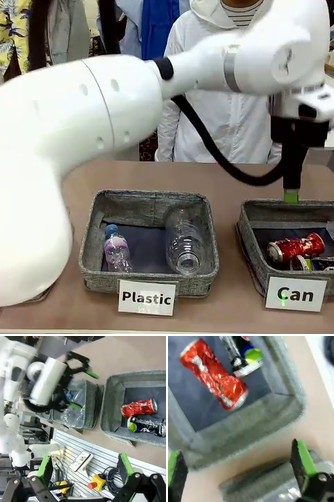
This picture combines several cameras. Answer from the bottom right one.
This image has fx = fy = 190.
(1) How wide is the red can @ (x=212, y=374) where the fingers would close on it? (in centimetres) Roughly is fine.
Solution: 4
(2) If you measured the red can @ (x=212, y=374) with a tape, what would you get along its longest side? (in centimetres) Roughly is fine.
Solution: 12
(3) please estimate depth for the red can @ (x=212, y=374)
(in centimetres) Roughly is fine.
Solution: 30
